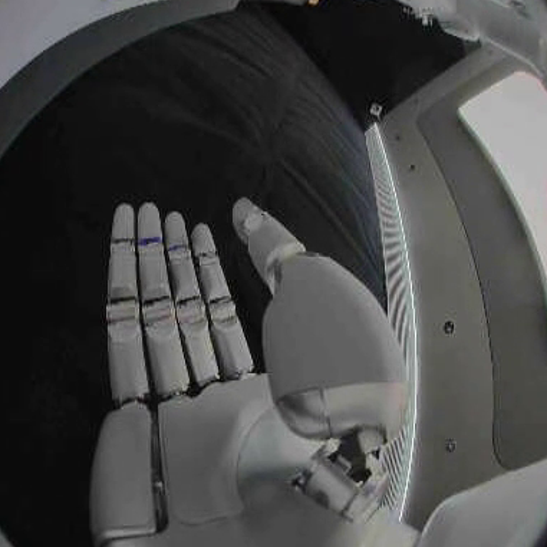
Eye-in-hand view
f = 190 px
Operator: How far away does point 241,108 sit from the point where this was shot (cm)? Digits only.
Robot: 84.9
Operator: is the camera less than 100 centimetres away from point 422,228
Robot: nope
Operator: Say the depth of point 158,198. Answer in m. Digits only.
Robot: 0.539
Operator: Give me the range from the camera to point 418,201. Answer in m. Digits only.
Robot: 1.397
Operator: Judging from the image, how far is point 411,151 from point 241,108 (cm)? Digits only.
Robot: 172.7
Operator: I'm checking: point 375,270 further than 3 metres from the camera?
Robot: nope
